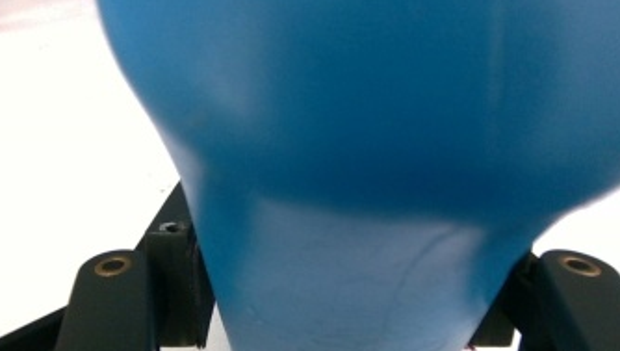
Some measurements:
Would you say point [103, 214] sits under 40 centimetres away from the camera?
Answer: yes
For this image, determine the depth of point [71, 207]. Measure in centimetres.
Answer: 20.4 centimetres
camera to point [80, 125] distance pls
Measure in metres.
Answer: 0.242 metres
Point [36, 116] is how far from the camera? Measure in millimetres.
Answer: 246 millimetres
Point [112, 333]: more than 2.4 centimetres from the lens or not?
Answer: yes
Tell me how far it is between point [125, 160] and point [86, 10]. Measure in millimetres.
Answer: 191 millimetres
